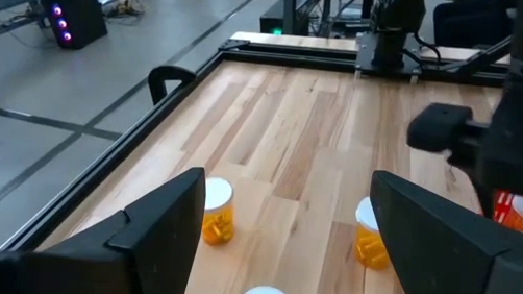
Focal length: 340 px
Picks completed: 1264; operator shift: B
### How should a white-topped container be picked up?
Grip its sides gently, keeping it upright

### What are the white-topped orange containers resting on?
A wooden tabletop

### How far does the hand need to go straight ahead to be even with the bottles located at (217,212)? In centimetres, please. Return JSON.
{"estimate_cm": 19.9}

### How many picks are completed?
1264 picks are completed.

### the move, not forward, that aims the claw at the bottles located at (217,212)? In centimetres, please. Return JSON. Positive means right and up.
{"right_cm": -5.8, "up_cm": -14.2}

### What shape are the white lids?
Round

